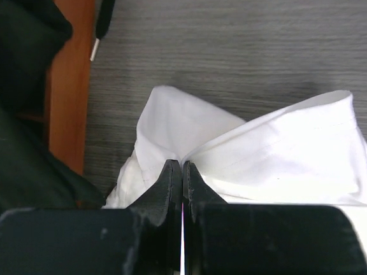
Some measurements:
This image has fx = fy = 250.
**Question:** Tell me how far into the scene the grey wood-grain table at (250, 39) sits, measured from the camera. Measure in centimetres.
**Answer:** 19.9 cm

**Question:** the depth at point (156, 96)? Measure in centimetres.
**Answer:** 21.2 cm

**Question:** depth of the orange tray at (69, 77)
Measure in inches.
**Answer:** 8.1 in

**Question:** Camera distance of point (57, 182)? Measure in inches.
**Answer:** 6.7 in

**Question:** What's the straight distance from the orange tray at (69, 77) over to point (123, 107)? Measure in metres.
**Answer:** 0.051 m

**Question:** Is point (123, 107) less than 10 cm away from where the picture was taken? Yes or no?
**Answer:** No

